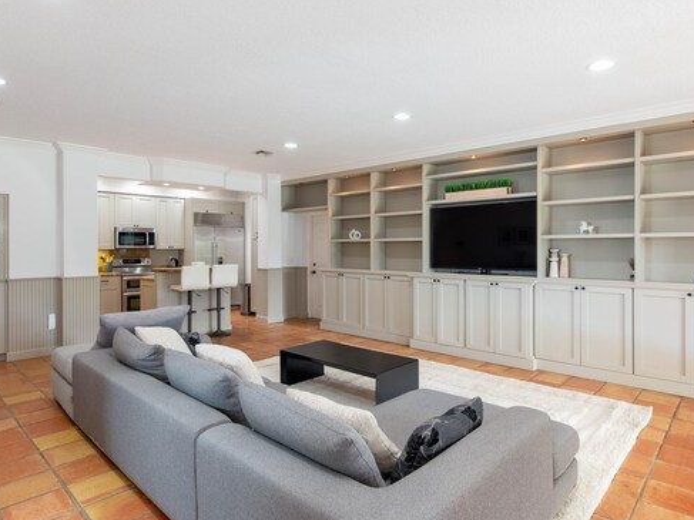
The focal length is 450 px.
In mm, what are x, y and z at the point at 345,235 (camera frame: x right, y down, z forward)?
(-31, -405, 7469)

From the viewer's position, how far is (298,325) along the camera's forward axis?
7.48 meters

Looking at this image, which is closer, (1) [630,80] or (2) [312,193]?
(1) [630,80]

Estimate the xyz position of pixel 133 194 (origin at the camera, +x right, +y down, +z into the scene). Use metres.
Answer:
(-3.85, -1.18, 8.01)

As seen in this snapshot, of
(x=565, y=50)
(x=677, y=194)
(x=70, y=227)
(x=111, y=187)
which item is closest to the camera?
(x=565, y=50)

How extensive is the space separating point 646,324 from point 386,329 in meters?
3.08

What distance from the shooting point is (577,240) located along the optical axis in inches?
199

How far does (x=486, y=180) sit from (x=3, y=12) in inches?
194

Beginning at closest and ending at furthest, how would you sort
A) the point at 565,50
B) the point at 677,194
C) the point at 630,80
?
1. the point at 565,50
2. the point at 630,80
3. the point at 677,194

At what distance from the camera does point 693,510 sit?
2368 millimetres

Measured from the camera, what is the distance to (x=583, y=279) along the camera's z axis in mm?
4650

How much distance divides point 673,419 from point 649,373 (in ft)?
2.57

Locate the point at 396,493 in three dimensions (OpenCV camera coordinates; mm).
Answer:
(146, 690, 1351)

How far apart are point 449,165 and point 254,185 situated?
3.33 metres

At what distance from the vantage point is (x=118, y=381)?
2.50 m

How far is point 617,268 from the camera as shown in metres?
4.78

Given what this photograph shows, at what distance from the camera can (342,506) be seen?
1309 millimetres

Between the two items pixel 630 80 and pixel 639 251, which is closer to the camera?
pixel 630 80

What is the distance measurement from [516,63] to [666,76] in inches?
48.2

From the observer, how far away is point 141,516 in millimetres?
2261

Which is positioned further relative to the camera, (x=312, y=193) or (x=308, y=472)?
(x=312, y=193)

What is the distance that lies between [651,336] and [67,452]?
4.83m

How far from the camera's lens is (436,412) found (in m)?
2.62
